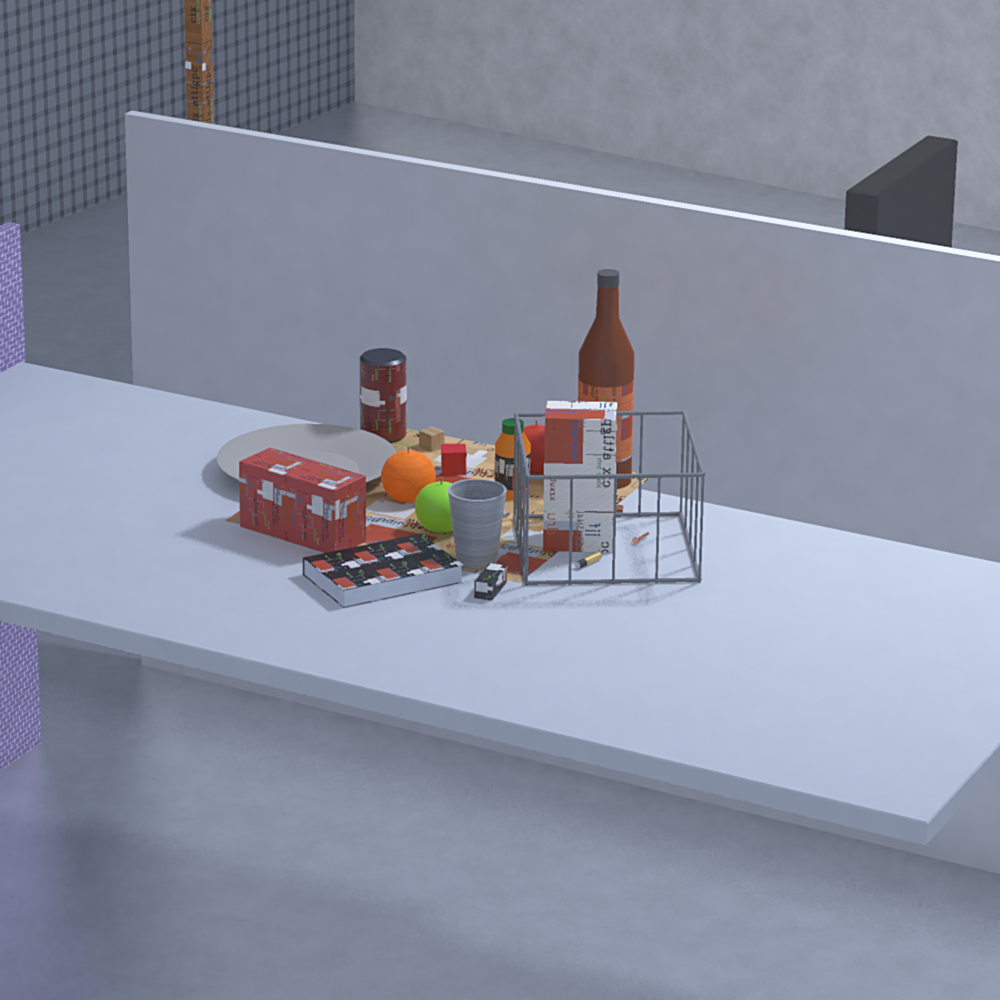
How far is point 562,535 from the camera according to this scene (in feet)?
15.884

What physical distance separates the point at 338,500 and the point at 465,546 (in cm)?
17.7

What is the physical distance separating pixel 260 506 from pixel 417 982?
2.327 feet

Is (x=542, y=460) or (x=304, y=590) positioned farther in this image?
(x=542, y=460)

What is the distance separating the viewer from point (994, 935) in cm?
520.7

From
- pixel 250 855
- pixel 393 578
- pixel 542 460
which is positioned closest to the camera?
pixel 393 578

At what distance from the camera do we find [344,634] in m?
4.604

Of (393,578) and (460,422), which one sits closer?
(393,578)

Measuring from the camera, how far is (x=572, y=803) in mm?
5570

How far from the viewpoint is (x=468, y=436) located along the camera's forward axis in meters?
5.556

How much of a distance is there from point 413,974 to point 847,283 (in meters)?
1.134

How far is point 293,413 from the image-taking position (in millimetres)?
5695

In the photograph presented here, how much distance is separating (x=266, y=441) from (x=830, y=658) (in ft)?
3.263

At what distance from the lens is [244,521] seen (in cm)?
490.9

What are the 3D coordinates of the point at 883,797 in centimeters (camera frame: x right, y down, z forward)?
(43.6, 33.8, 420.6)

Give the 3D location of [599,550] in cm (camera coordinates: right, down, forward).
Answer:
(13.0, 6.6, 484.7)

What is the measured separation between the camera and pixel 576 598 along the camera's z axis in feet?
15.461
